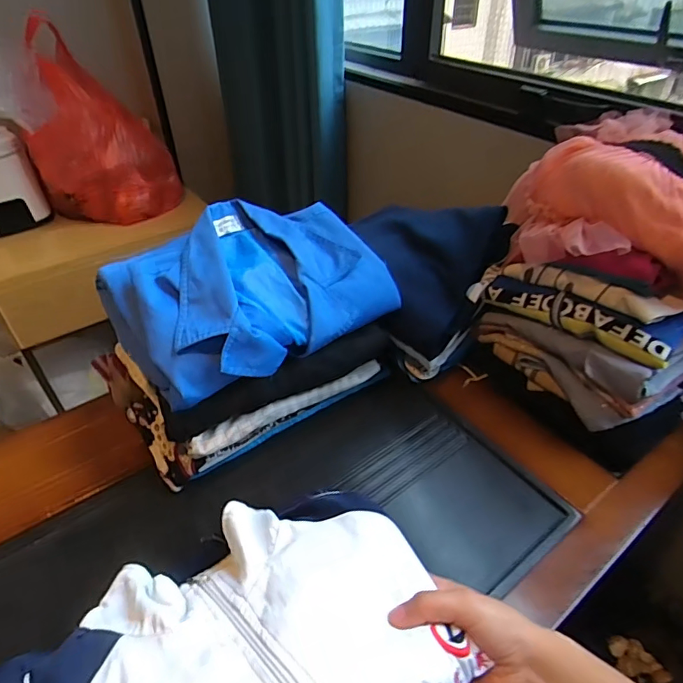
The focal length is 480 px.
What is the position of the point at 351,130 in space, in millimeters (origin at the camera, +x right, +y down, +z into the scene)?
(29, -556, 1251)

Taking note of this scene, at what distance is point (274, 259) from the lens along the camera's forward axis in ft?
1.91

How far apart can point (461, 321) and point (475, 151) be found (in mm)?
504

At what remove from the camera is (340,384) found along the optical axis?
656mm

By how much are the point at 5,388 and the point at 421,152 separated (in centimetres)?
127.8

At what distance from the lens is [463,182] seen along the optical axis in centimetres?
104.8

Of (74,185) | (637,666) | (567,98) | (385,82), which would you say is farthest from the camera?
(74,185)

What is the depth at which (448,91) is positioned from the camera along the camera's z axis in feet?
3.18

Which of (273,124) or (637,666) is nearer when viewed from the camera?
(637,666)

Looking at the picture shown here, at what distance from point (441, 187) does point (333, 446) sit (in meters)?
0.71

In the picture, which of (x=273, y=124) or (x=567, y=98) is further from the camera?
(x=273, y=124)

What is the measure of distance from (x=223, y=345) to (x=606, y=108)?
2.091 ft

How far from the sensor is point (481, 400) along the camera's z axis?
0.70 m

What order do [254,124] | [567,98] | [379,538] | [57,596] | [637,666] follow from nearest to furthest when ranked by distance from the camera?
[379,538]
[57,596]
[567,98]
[637,666]
[254,124]

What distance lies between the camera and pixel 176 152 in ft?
4.87

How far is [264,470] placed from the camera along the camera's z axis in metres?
0.63

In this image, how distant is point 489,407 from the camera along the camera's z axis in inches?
27.16

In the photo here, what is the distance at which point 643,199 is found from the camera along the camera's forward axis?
0.50 meters

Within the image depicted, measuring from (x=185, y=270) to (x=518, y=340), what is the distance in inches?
17.47

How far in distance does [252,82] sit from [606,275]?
3.537 feet

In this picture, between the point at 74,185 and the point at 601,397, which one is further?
the point at 74,185

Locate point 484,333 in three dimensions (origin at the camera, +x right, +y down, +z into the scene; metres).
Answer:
(0.212, -0.013, 0.702)

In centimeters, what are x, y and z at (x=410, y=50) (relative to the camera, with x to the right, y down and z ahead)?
(14.6, -61.2, 99.3)
